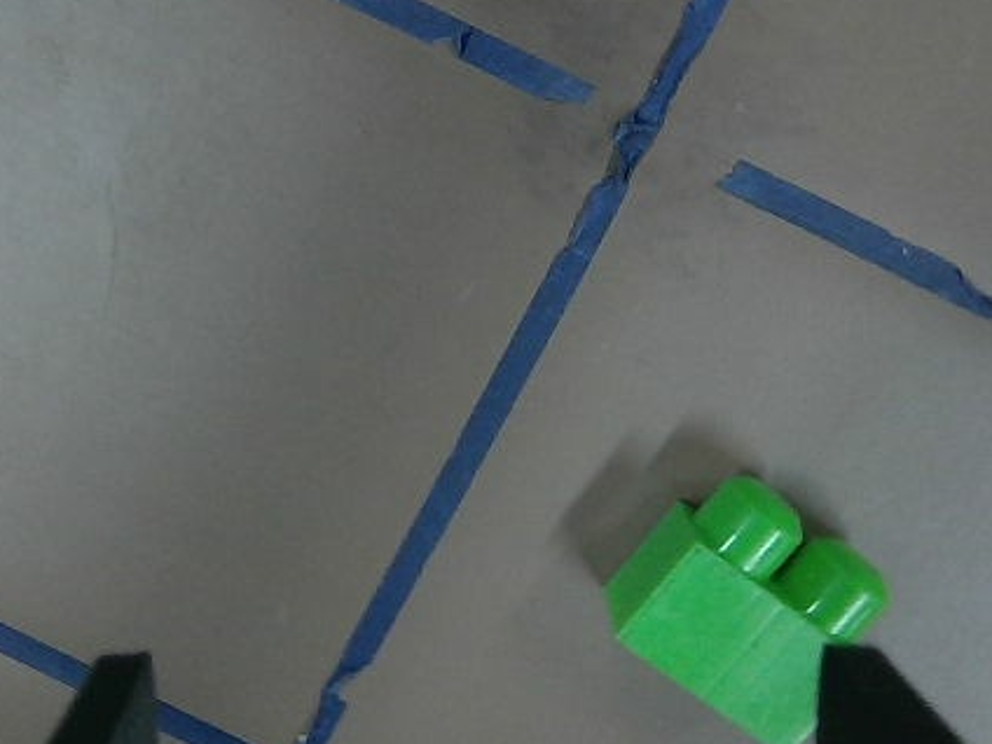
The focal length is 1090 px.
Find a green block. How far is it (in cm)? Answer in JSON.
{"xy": [731, 604], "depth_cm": 30.7}
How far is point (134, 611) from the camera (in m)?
0.360
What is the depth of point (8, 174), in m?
0.334
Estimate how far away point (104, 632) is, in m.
0.362
